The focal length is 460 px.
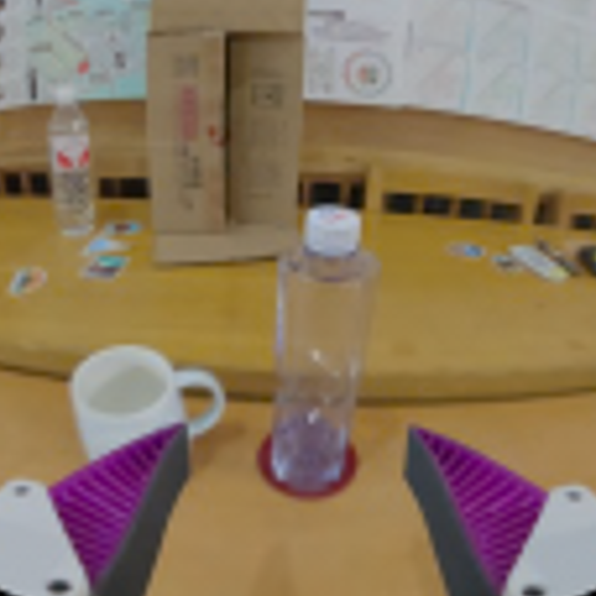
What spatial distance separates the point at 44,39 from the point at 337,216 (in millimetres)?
793

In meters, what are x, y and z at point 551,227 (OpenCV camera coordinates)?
(0.521, -0.136, 0.829)

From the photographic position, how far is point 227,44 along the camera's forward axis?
572 mm

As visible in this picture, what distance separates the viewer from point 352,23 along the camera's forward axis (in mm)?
679

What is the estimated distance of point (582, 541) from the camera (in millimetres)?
74

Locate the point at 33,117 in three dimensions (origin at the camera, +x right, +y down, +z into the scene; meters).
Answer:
(-0.543, -0.357, 0.769)

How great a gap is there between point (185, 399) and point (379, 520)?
225mm

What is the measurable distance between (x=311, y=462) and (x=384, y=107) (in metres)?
0.648

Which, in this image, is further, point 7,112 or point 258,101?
point 7,112

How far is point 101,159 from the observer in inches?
31.64

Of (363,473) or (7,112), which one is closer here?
(363,473)

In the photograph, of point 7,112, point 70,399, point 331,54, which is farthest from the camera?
point 7,112

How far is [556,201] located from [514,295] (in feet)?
1.318

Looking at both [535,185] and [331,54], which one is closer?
[331,54]

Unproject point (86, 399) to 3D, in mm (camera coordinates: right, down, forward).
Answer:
(-163, 82, 322)

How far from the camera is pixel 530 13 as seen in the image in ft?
2.134

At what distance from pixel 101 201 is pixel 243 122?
330mm

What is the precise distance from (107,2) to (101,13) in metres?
0.022

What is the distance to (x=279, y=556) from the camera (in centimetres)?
30.8

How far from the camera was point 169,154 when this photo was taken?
0.601 m

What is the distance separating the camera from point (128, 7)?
65.9 centimetres

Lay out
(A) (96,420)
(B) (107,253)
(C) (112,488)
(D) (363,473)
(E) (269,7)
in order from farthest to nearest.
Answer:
(B) (107,253) > (E) (269,7) > (D) (363,473) > (A) (96,420) > (C) (112,488)

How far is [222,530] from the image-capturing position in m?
0.325
